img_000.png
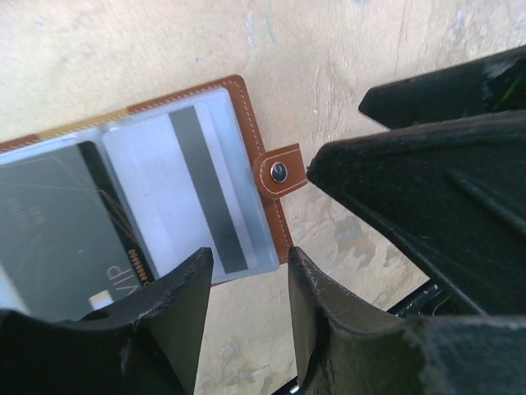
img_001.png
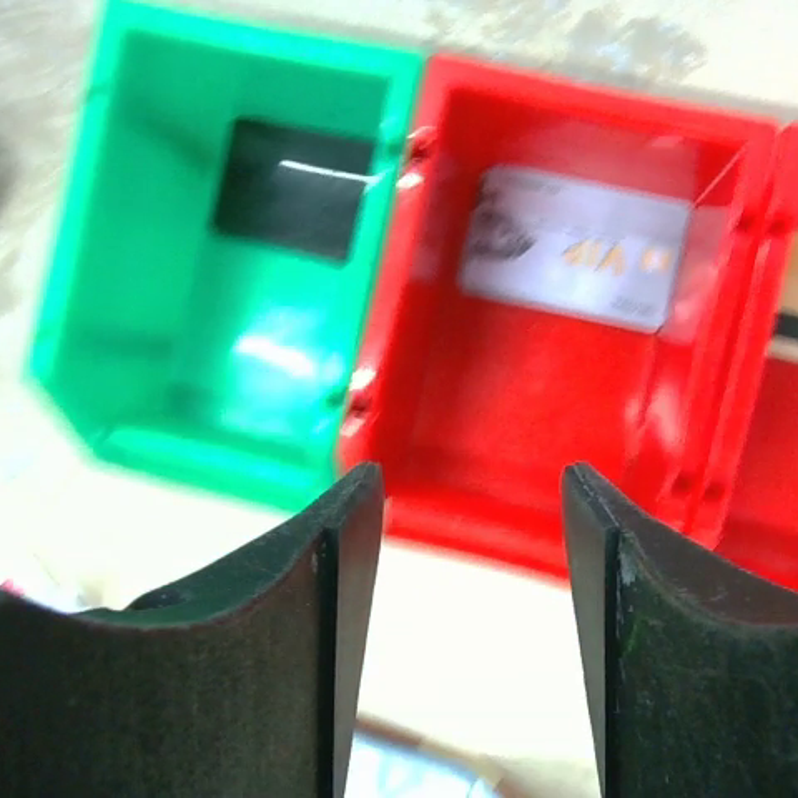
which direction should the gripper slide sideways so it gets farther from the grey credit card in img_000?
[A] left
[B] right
[B]
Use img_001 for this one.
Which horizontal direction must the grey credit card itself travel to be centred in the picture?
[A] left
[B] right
[A]
